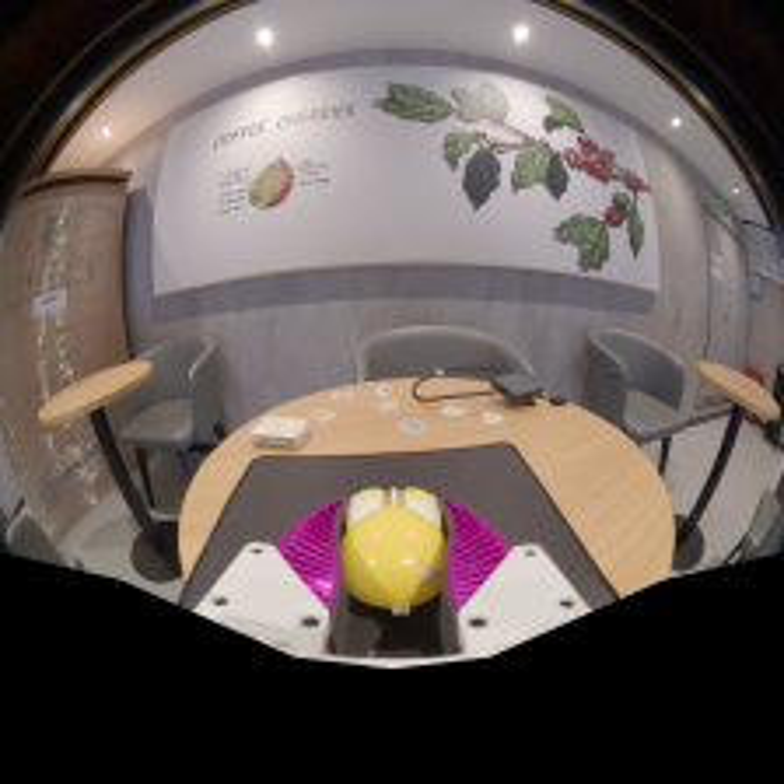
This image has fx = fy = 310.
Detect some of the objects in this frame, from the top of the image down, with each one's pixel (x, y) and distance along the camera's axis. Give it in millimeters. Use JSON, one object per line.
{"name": "gray chair", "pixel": [386, 355], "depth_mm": 1125}
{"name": "gray chair", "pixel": [631, 383], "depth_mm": 1383}
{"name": "black electronic device", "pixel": [519, 390], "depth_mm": 432}
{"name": "gray chair", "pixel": [180, 411], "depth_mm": 1302}
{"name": "white card stack", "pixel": [281, 432], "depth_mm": 350}
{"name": "black mat", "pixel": [495, 481], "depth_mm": 275}
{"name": "small round wooden table", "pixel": [600, 481], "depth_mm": 260}

